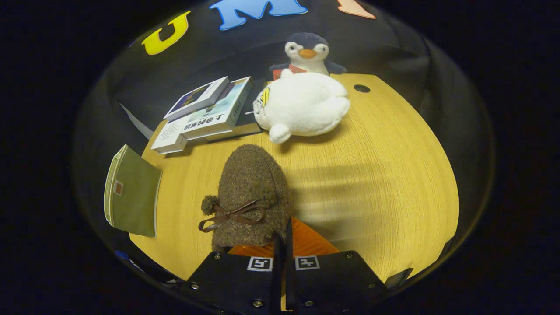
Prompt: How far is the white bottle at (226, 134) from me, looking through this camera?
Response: I can't spot any white bottle.

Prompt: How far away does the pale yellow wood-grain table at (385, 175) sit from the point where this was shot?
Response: 0.220 m, roughly.

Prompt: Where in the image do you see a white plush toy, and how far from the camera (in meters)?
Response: (304, 107), 0.217 m

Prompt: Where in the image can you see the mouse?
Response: The camera can't see the mouse from here.

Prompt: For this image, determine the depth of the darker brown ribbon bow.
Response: That's 0.109 m.

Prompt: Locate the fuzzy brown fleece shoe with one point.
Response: (251, 194)

